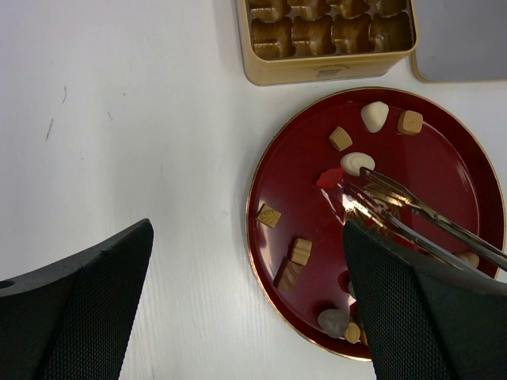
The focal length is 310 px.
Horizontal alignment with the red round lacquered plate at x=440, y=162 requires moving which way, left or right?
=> Right.
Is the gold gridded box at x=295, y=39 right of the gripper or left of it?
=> Right.
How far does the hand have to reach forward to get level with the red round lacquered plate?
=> 0.184m.
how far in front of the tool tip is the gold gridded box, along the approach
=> 0.275m.
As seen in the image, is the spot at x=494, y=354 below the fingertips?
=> Yes.
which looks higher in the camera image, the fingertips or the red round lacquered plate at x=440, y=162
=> The red round lacquered plate at x=440, y=162.
